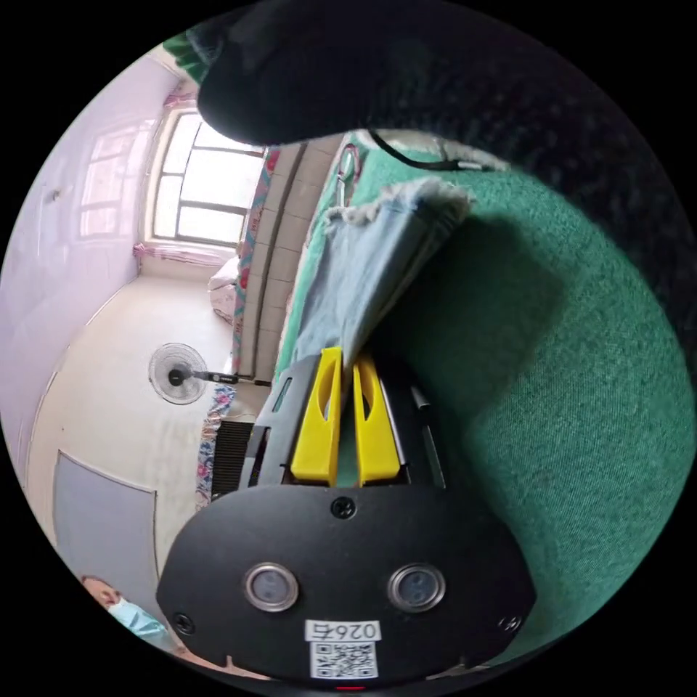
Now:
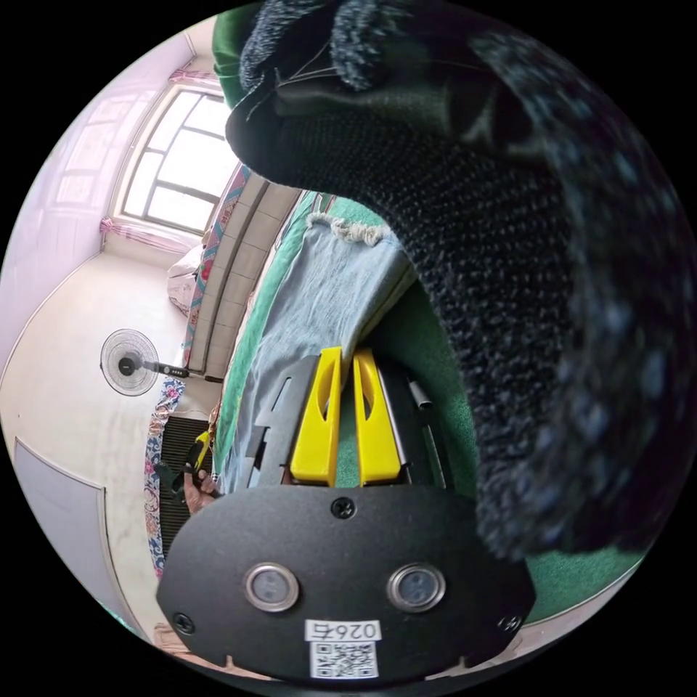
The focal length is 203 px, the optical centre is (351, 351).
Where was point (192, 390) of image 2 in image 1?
[243, 395]
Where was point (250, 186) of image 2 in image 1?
[273, 191]
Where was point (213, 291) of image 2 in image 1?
[253, 298]
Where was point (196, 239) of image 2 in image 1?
[231, 251]
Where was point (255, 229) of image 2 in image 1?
[286, 232]
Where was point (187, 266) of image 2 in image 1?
[226, 278]
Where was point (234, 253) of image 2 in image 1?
[269, 259]
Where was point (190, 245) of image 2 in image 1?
[226, 258]
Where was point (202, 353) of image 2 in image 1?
[250, 359]
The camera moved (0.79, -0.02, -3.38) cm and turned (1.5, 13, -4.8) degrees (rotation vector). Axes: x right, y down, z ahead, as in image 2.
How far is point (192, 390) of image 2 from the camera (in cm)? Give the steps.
In image 1: (243, 395)
Lens distortion: too large to triangulate
Depth by eye ≈ 161.5 cm
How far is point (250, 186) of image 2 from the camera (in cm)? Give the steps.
In image 1: (273, 191)
Lens distortion: too large to triangulate
Depth by eye ≈ 93.2 cm
